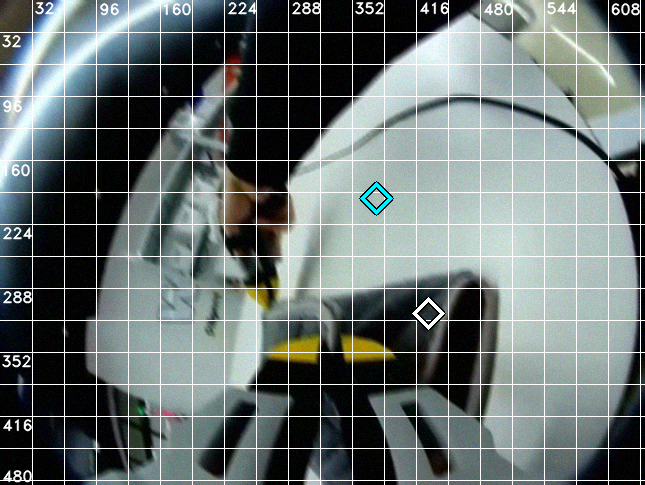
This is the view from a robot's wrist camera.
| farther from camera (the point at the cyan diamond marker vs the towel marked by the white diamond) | the point at the cyan diamond marker |
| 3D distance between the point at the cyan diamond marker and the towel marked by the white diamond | 0.144 metres |
